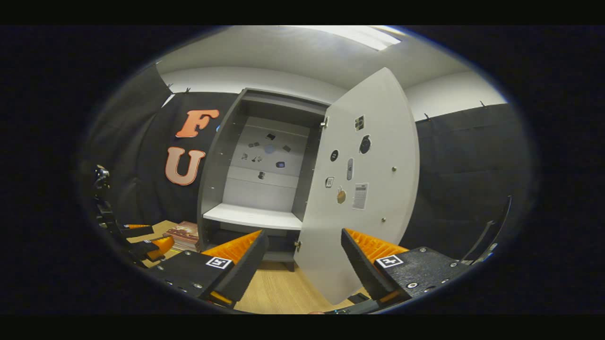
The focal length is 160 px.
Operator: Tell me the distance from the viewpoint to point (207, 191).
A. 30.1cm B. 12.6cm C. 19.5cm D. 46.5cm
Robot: D
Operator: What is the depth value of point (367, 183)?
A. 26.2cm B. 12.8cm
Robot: A
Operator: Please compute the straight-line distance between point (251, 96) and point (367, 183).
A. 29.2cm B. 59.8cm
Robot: B
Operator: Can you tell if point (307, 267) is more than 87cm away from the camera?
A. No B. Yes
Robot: A
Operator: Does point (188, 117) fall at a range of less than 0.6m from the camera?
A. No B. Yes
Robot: A
